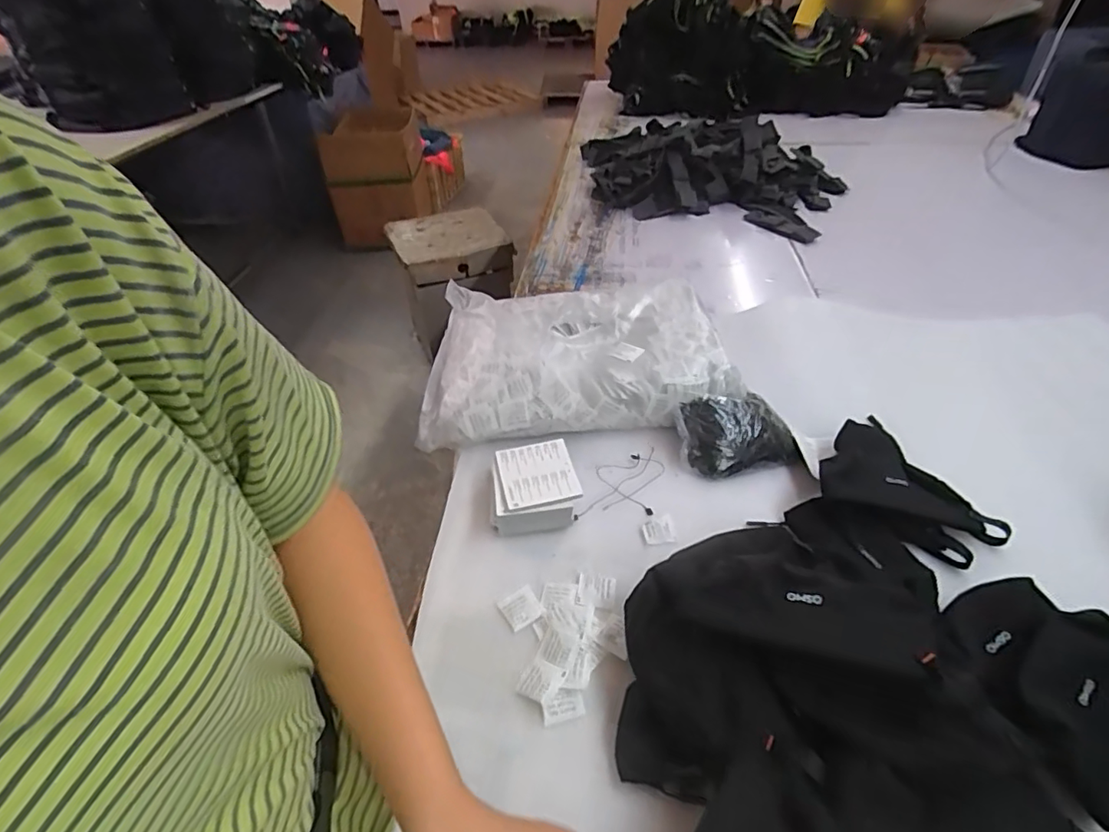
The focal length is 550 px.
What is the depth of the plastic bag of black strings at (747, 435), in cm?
74.7
